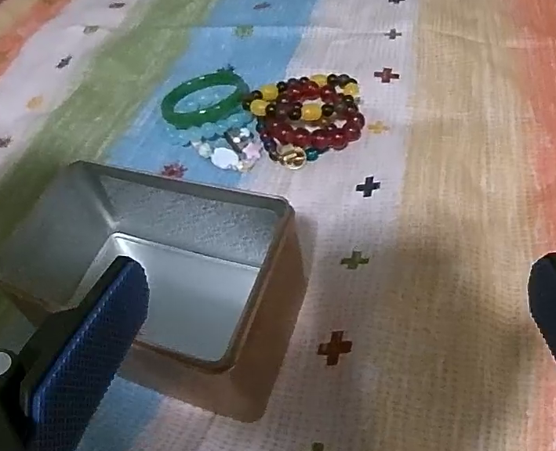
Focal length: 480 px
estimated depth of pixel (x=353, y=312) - 25.6 cm
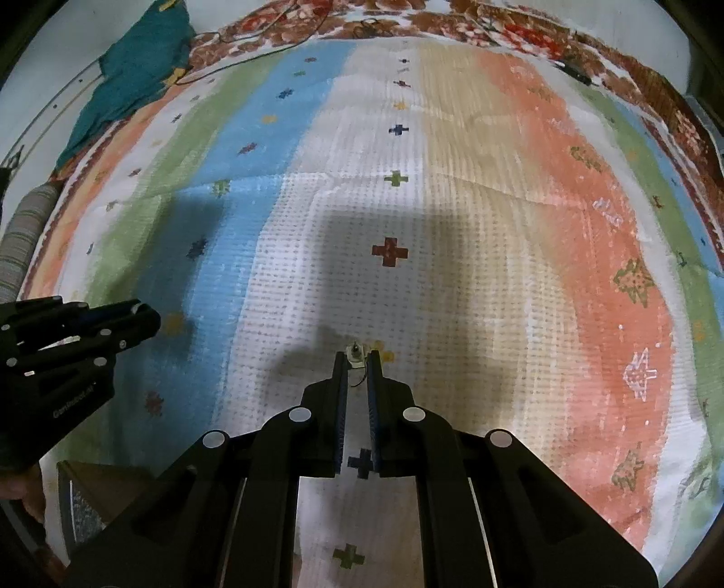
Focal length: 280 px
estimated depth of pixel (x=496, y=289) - 14.3 cm
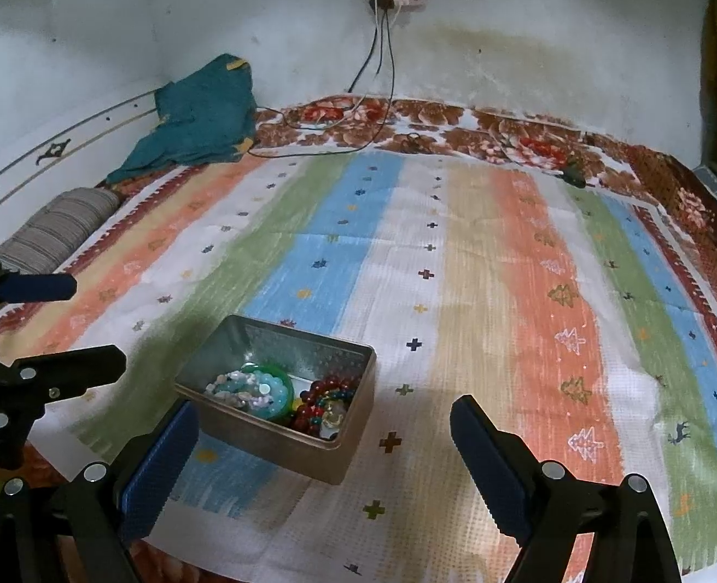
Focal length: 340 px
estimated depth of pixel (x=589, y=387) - 28.7 cm
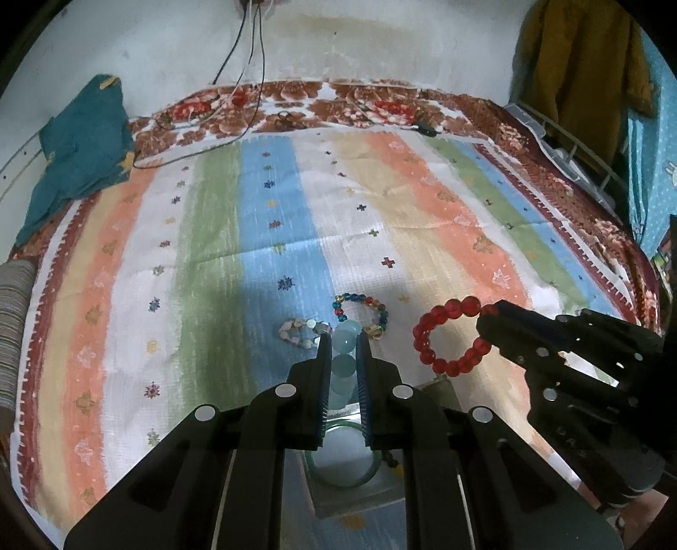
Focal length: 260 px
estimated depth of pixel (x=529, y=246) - 44.0 cm
